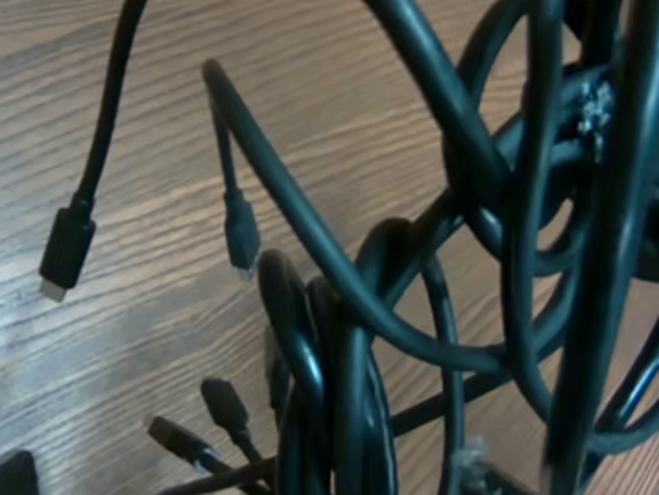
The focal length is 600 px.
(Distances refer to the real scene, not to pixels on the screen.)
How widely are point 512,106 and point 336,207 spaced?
0.247 metres

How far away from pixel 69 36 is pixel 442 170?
0.967ft

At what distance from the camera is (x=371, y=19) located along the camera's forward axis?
0.516 m

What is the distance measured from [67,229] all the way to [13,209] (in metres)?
0.171

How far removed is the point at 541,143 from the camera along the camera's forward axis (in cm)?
7.9

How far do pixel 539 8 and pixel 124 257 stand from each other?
287 millimetres

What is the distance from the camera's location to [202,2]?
421 mm

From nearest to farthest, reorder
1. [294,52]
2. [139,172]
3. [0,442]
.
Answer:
[0,442], [139,172], [294,52]

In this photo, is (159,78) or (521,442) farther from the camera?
(521,442)

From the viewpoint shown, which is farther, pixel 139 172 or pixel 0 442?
pixel 139 172

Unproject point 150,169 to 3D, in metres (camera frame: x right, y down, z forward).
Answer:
(-0.108, -0.047, 0.354)

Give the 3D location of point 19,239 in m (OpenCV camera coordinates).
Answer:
(-0.162, -0.005, 0.297)

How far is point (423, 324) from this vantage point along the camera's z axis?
432 millimetres

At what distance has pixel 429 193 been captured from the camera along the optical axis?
482 millimetres

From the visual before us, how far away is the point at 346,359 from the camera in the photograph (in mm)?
85

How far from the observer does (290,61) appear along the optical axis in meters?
0.449

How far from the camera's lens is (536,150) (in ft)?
0.259

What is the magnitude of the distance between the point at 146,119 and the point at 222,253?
0.096 m

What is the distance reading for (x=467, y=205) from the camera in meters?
0.088

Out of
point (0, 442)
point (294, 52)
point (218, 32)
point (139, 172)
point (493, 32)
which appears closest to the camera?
point (493, 32)

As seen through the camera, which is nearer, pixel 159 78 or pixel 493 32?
pixel 493 32

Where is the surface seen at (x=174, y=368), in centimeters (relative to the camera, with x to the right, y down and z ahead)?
(-8.6, 6.7, 32.1)

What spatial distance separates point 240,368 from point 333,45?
270 mm
